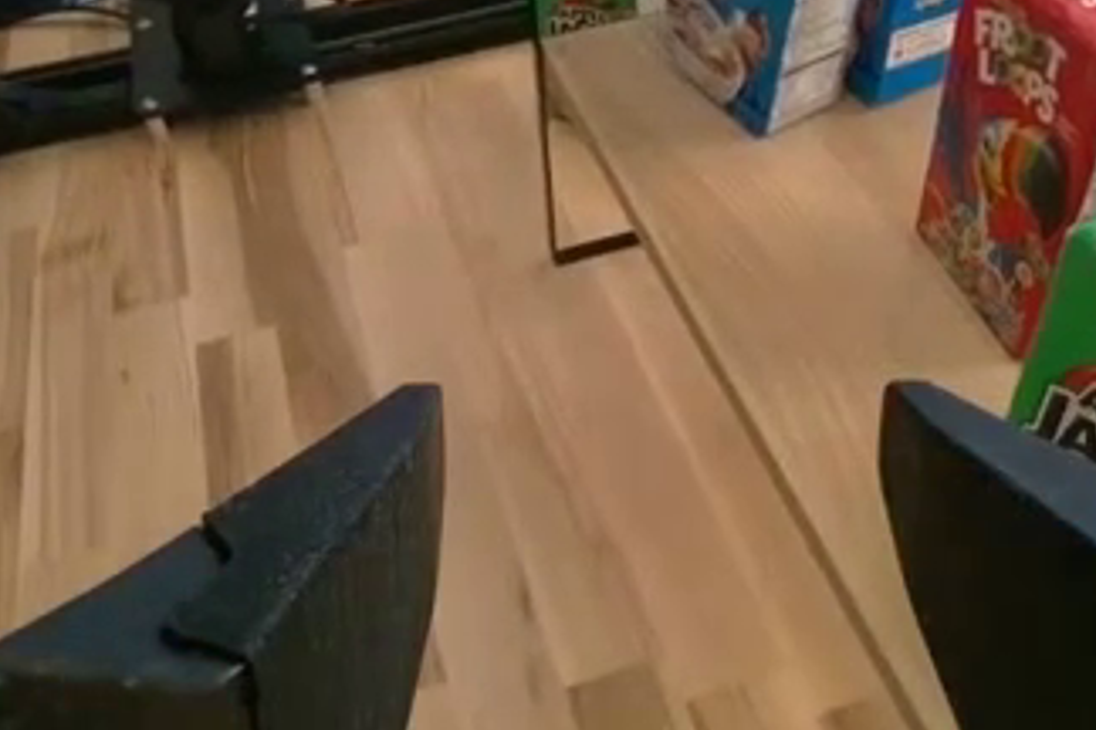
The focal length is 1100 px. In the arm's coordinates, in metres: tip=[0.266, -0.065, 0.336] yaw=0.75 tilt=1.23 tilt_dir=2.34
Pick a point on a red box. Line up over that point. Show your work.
Red box: pixel (1087, 55)
Going straight down, the gripper lands: below the picture
Error right in the picture ≈ 0.128 m
Error up in the picture ≈ 0.194 m
Picture right, in the arm's axes = (cos(yaw), sin(yaw)) = (cos(0.75), sin(0.75)) = (0.732, 0.682)
Picture up, in the arm's axes = (-sin(yaw), cos(yaw)) = (-0.682, 0.732)
Move = error right · picture right + error up · picture up = 0.128 · (0.732, 0.682) + 0.194 · (-0.682, 0.732) = (-0.039, 0.229) m
Goal = tip + move = (0.266, -0.065) + (-0.039, 0.229) = (0.227, 0.164) m
Length of the move = √((-0.039)² + 0.229²) = 0.232 m
Already lined up (within 0.02 m)? 0.232 ≥ 0.02, so no
